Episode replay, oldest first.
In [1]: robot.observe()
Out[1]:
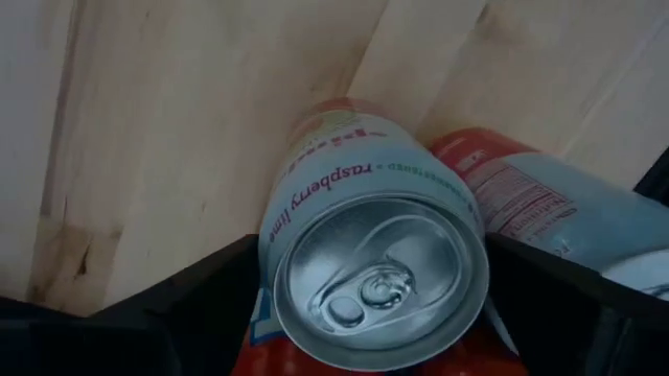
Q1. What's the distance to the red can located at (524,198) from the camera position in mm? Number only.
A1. 115

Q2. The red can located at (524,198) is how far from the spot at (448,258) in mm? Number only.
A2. 43

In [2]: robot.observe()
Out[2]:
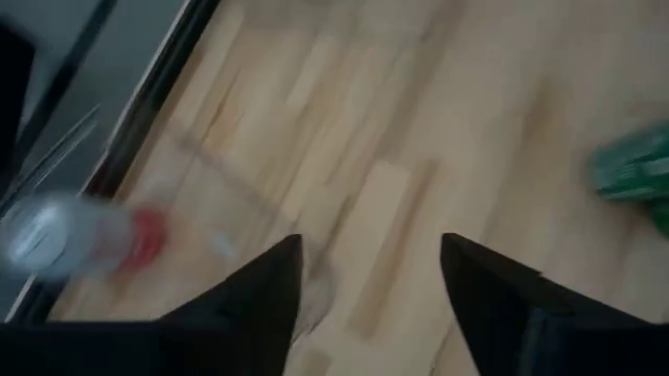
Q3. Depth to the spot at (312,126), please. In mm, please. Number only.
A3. 379

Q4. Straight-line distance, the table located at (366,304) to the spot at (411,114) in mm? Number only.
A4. 209

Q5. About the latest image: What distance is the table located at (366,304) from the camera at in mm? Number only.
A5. 343

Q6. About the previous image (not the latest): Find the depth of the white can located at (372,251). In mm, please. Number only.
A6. 90

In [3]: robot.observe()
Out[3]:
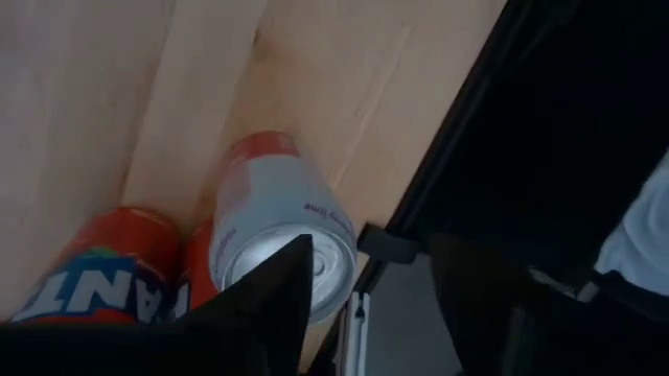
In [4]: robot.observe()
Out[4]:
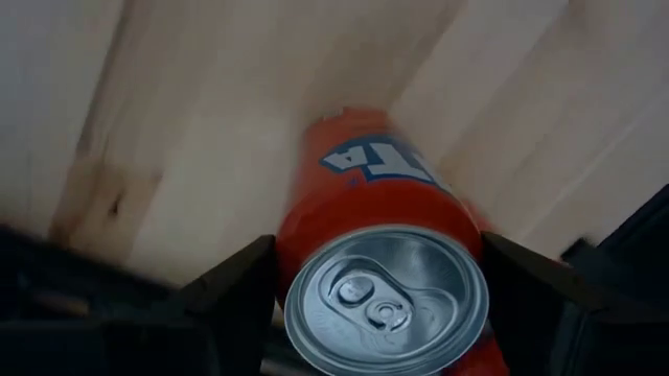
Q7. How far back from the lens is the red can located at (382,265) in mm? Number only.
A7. 91

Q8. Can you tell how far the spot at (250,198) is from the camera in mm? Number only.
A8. 210

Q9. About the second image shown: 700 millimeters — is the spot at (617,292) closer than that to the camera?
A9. Yes

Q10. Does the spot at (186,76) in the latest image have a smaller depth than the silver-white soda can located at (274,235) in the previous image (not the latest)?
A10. No

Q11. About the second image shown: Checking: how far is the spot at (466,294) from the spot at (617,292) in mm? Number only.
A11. 352

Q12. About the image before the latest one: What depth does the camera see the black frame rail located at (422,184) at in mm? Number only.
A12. 284

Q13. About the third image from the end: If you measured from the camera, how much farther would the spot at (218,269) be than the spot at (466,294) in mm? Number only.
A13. 269

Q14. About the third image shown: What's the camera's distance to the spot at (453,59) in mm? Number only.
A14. 247

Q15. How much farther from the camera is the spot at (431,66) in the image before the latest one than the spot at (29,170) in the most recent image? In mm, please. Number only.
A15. 55

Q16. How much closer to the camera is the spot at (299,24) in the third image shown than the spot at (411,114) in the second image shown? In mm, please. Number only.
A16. 162

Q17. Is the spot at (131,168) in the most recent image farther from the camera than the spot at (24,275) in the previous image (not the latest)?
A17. No

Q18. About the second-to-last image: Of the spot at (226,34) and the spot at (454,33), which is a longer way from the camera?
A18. spot at (454,33)

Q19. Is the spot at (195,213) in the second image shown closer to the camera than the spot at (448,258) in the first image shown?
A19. No

